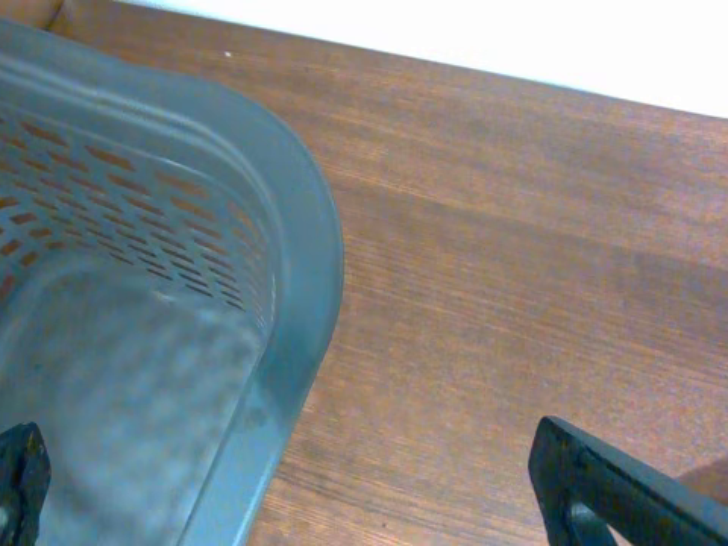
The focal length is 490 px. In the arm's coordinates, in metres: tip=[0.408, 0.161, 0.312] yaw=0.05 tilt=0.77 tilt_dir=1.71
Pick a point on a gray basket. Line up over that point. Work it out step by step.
Gray basket: at (73, 251)
Going straight down, the gripper lands at: (324, 435)
Offset right in the picture ≈ -0.215 m
Offset up in the picture ≈ 0.151 m
Picture right, in the arm's axes = (cos(yaw), sin(yaw)) = (cos(0.05), sin(0.05)) = (0.999, 0.050)
Picture up, in the arm's axes = (-sin(yaw), cos(yaw)) = (-0.050, 0.999)
Move = offset right × picture right + offset up × picture up = -0.215 × (0.999, 0.050) + 0.151 × (-0.050, 0.999) = (-0.222, 0.140) m
Target = tip + move = (0.408, 0.161) + (-0.222, 0.140) = (0.186, 0.301) m
Distance to move = √((-0.222)² + 0.140²) = 0.262 m
Already lined up (within 0.02 m)? 0.262 ≥ 0.02, so no
